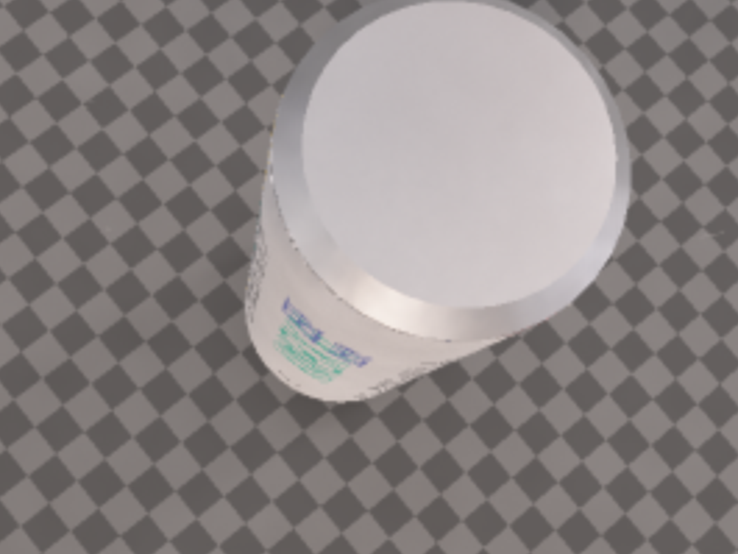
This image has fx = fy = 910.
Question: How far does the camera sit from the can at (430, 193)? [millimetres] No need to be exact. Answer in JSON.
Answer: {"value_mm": 129}

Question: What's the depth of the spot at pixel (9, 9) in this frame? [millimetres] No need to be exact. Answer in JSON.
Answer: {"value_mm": 263}

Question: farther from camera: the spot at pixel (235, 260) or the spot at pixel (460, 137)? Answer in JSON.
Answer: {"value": "spot at pixel (235, 260)"}

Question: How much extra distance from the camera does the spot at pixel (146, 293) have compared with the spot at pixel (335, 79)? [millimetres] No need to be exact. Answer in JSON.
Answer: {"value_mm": 122}

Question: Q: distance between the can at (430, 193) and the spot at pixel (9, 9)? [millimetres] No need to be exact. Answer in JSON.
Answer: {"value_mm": 187}

